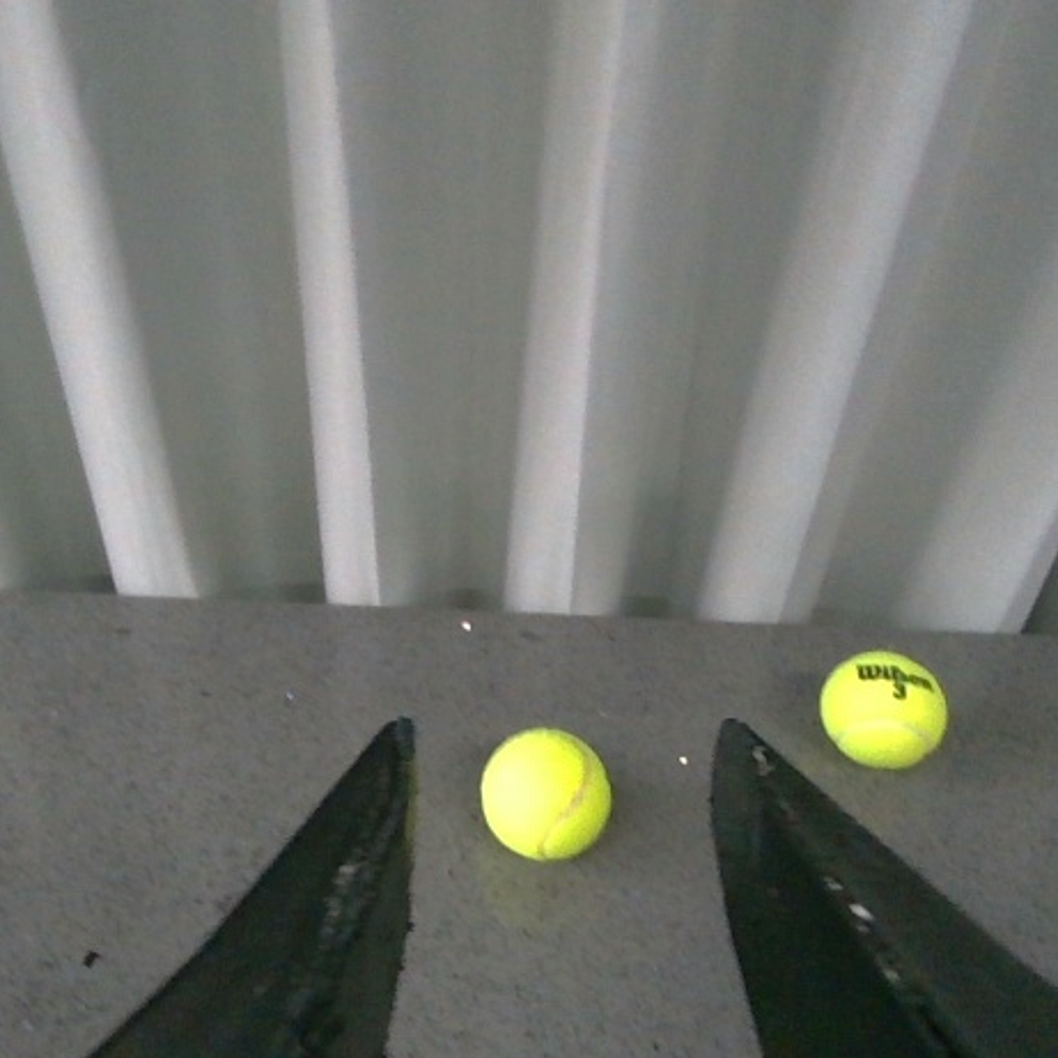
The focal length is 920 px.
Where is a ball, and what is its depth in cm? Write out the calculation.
Location: (545, 786)
Endpoints: (499, 748), (593, 842)
Size in the image = sqrt((593 - 499)^2 + (842 - 748)^2) = 133 px
True size: about 6.7 cm
Depth = focal length * true size / size in the image = 920 * 6.7 / 133 = 46.3 cm
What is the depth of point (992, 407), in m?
0.576
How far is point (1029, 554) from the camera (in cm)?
62.2
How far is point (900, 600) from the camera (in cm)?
66.9
